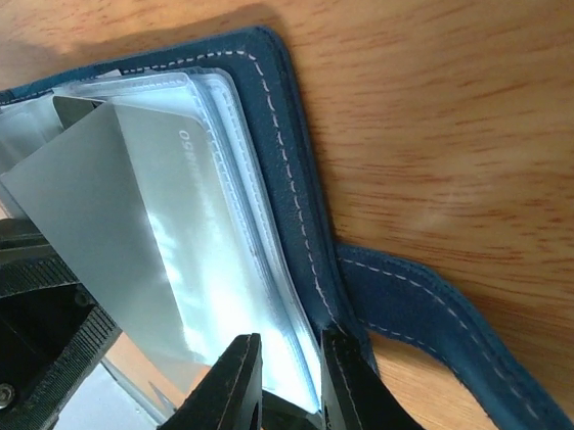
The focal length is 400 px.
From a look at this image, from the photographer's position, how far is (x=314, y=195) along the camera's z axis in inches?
2.82

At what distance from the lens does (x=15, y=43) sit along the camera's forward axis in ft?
0.412

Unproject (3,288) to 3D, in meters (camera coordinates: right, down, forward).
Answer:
(-0.079, 0.021, 0.112)

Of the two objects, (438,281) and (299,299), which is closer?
(438,281)

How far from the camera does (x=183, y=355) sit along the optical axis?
133 mm

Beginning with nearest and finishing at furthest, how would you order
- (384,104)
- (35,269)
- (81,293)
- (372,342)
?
(384,104)
(372,342)
(35,269)
(81,293)

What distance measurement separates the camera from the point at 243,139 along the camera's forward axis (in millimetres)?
72

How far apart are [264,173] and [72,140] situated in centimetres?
4.3

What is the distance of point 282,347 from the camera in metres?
0.101

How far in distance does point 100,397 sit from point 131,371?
29.6cm

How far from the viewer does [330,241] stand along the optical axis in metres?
0.077

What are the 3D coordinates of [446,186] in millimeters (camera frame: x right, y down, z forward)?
(22, -4, 55)

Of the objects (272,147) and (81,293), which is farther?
(81,293)

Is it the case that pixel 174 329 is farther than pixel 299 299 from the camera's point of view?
Yes

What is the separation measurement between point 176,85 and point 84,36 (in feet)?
0.134

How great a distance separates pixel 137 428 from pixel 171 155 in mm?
855

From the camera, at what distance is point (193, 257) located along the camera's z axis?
105 millimetres

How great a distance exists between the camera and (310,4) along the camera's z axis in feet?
0.171

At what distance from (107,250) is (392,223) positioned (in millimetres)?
70

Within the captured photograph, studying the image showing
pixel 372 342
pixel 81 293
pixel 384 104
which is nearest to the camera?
pixel 384 104

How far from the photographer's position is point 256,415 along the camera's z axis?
87mm

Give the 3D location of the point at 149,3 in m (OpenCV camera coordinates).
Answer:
(-0.025, -0.039, 0.073)
